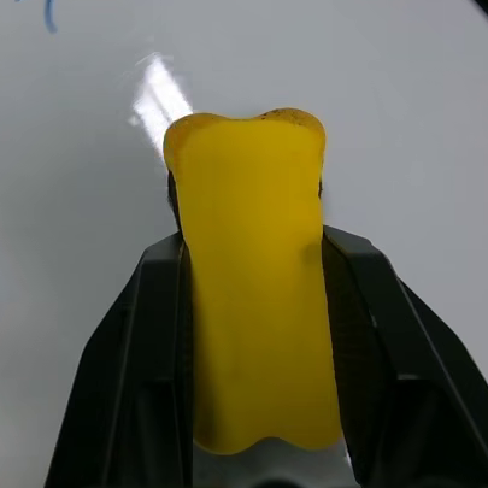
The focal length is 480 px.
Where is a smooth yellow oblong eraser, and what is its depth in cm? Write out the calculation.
Location: (248, 175)
Endpoints: (243, 119), (260, 439)
Size in pixels = √((260 − 243)² + (439 − 119)²) = 320 px
Physical size ≈ 6.2 cm
Depth = focal length × physical size / size in pixels = 480 × 6.2 / 320 = 9.3 cm
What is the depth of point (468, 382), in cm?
6.2
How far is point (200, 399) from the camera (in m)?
0.087
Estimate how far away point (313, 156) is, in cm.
10.1
